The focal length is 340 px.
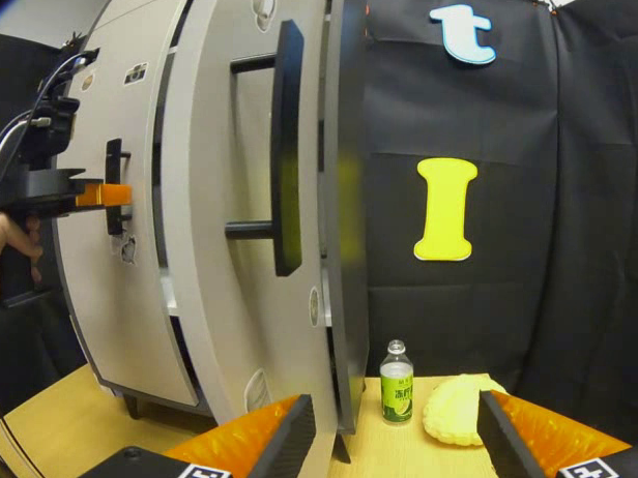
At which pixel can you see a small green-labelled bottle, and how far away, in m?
(396, 384), 0.505 m

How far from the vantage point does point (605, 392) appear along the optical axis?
0.528 meters

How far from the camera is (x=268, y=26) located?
179 millimetres

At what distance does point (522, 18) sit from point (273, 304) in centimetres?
113.8

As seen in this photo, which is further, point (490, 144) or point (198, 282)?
point (490, 144)

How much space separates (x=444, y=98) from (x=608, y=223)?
0.545 m

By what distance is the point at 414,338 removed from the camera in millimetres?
805

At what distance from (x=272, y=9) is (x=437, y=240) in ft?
2.268

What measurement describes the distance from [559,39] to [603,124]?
1.275 ft

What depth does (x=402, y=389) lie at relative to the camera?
50.6 cm

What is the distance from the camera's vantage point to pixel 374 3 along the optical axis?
701mm

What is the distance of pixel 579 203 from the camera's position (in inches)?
25.87

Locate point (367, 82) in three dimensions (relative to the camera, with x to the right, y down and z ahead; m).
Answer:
(0.097, -0.434, 0.721)

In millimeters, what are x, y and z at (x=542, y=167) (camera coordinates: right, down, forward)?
(583, -230, 721)

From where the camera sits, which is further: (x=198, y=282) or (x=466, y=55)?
(x=466, y=55)

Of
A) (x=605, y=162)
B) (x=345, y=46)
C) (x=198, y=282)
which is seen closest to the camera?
(x=198, y=282)

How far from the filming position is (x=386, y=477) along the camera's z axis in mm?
404

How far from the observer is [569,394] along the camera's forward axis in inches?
25.55
